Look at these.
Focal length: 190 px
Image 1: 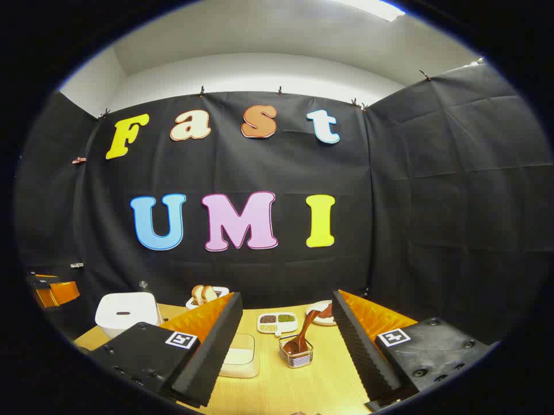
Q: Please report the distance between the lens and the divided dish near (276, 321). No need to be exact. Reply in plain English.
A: It's about 0.62 m away.
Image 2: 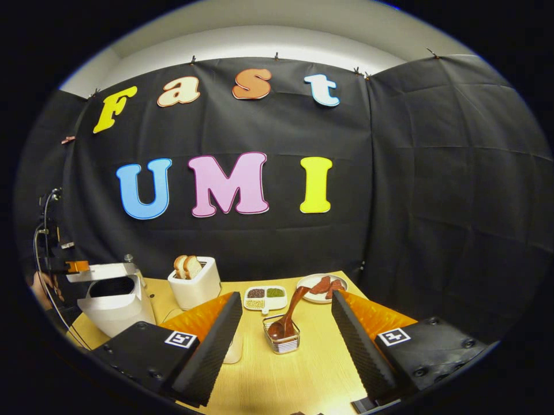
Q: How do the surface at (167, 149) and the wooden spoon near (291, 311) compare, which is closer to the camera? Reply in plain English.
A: The wooden spoon near (291, 311).
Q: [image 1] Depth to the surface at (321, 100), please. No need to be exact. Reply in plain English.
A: 1.10 m from the camera.
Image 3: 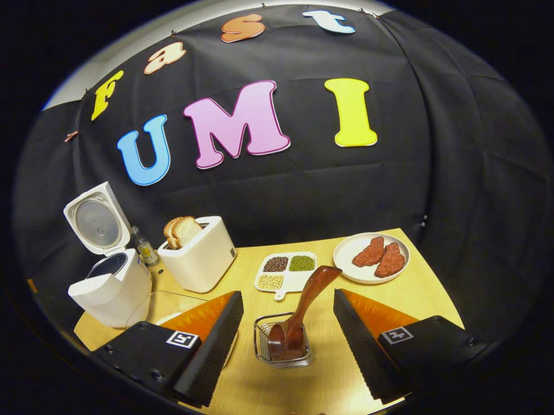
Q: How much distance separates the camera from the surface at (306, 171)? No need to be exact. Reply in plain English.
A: Maybe 0.62 m.
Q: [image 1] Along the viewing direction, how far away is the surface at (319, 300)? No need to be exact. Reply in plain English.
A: About 0.92 m from the camera.
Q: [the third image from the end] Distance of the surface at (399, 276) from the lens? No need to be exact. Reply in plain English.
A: Looks like 0.78 m.
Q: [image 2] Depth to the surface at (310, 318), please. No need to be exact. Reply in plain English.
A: Estimated at 0.49 m.
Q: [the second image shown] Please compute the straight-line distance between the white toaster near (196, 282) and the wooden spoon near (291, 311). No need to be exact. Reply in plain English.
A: I'd say 0.32 m.
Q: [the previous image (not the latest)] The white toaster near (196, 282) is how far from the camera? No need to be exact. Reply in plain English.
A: Maybe 0.51 m.
